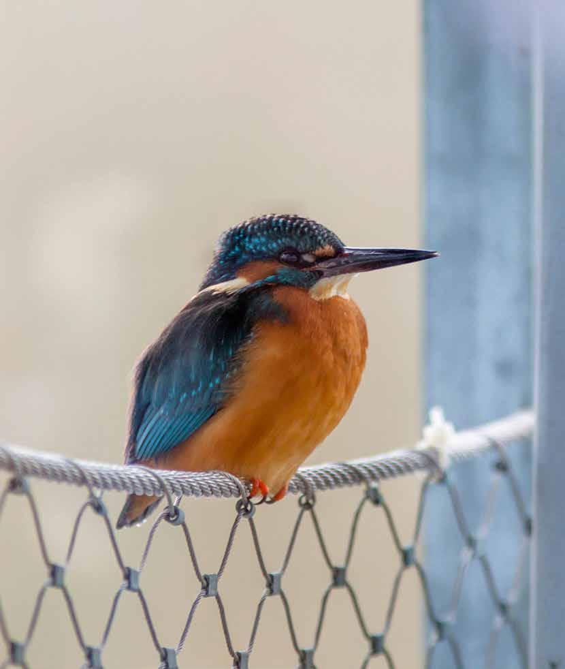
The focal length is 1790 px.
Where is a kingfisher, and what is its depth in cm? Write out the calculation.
Position in the image: (256, 358)
Opposite edges: (120, 527), (340, 241)
Size in pixels = √((340 - 120)² + (527 - 241)²) = 361 px
True size ≈ 12.0 cm
Depth = focal length × true size / size in pixels = 1790 × 12.0 / 361 = 59.5 cm
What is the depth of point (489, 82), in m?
0.77
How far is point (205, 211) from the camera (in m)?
0.78
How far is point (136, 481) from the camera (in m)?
0.54
